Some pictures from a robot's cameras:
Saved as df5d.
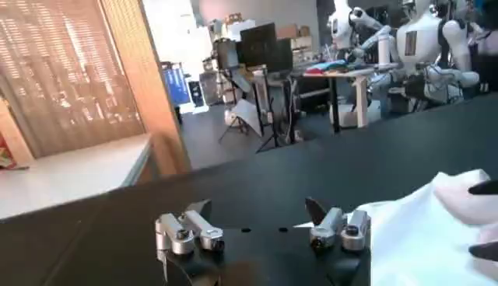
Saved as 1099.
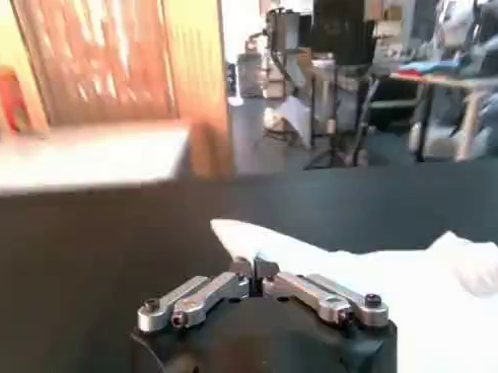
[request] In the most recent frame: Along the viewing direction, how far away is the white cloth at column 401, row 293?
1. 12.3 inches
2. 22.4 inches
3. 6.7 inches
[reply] 1
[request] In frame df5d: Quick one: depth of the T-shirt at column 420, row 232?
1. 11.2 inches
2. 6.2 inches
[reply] 1
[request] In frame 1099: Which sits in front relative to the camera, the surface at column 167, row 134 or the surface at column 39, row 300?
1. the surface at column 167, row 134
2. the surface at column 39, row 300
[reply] 2
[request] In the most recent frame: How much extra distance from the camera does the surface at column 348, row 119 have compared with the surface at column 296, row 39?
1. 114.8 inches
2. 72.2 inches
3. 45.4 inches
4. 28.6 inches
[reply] 3
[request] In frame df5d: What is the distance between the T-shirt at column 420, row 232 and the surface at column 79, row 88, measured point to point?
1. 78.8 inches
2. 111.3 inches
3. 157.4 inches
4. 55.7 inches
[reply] 4
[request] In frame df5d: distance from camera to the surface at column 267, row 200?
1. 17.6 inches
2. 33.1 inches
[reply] 1
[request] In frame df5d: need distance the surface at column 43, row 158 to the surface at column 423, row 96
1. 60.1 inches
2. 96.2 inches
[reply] 2
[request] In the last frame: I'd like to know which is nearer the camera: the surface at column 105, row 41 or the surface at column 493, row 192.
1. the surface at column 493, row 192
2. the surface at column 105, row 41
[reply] 1
